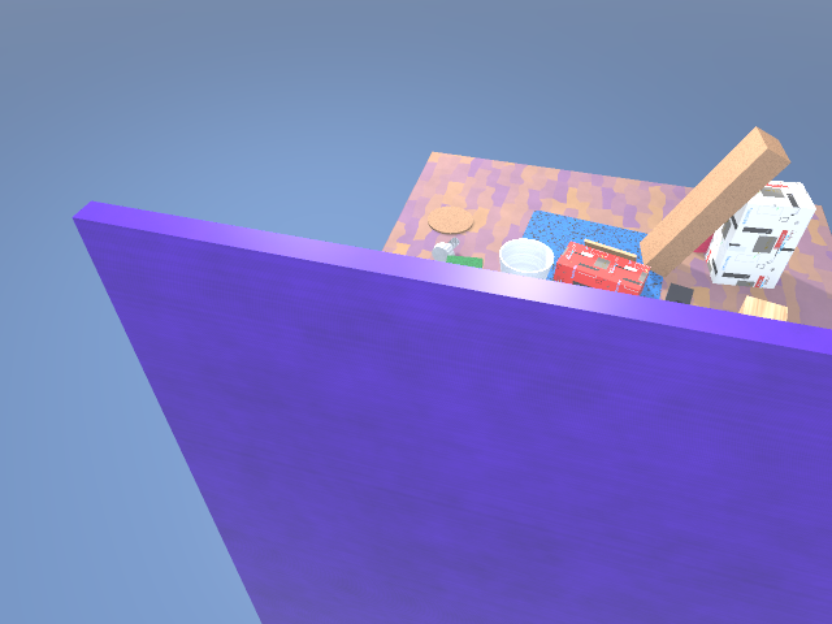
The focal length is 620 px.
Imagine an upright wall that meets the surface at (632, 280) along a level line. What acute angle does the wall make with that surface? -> 89°
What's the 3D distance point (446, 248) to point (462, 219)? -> 5.6 inches
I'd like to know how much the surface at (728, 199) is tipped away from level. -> 90°
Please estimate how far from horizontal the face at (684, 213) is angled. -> 64°
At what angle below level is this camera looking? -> 44°
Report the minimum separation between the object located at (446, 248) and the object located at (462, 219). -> 1.7 inches
